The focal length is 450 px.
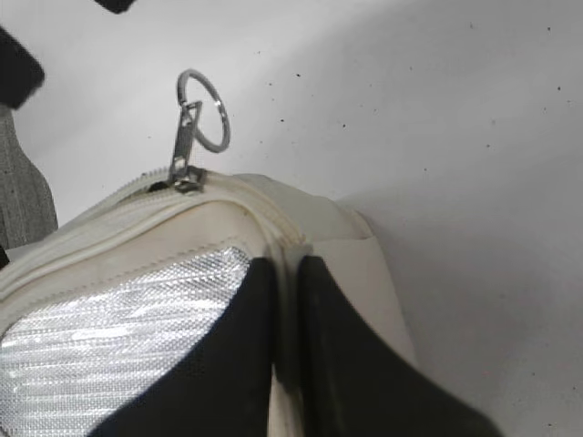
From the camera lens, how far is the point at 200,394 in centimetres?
6.4

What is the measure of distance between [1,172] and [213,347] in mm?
1676

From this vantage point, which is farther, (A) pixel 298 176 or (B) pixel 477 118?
(A) pixel 298 176

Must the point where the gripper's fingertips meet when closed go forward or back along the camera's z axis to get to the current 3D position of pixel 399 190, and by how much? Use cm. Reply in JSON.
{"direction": "forward", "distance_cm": 11.2}

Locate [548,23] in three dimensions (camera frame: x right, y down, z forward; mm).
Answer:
(119, -83, 209)

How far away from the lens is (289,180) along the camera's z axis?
25.9 cm

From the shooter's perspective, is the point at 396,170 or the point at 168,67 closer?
the point at 396,170

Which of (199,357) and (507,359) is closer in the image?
(199,357)

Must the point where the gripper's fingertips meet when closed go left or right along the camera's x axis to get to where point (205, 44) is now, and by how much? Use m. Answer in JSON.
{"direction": "left", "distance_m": 0.056}

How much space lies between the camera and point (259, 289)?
0.323ft

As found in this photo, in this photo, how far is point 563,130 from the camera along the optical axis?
8.05 inches

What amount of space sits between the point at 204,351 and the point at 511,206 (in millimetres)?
180

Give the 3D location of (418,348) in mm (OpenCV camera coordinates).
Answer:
(62, 73, 224)

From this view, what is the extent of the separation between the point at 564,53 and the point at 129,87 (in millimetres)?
264

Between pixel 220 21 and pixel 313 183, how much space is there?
12.5 cm

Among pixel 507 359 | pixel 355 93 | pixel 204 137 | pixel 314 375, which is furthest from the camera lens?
pixel 204 137

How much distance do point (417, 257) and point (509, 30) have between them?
0.388 feet

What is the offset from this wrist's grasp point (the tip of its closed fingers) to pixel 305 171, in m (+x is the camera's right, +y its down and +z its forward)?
(0.008, -0.043, 0.135)

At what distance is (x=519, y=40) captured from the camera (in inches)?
8.44

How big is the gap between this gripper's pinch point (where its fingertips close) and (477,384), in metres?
0.140

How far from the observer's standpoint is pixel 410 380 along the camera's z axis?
6.8cm

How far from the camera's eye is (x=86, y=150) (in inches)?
13.00

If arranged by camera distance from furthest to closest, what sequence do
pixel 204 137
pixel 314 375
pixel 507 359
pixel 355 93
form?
pixel 204 137
pixel 355 93
pixel 507 359
pixel 314 375

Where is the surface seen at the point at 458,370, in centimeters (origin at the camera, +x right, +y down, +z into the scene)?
(7.9, 8.0, 21.5)

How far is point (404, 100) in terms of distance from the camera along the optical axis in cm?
23.5

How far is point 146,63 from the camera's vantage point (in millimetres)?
312

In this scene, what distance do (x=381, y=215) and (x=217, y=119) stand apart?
0.122 meters
